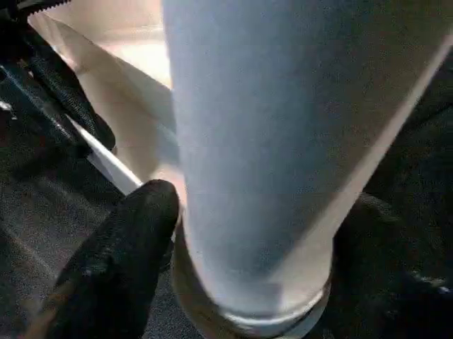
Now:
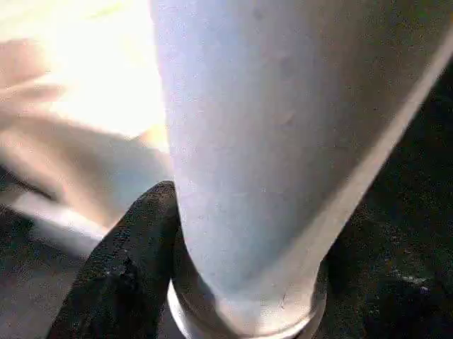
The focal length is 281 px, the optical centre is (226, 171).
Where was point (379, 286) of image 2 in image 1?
on the gripper
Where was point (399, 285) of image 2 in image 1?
on the gripper
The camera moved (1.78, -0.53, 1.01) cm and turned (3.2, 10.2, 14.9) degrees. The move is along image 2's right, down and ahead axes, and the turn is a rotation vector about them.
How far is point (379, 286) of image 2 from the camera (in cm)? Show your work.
Match in image 1: it moves with the camera, so can't triangulate
Depth ≈ 6.5 cm
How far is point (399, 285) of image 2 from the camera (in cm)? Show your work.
Match in image 1: it moves with the camera, so can't triangulate
Depth ≈ 6.1 cm
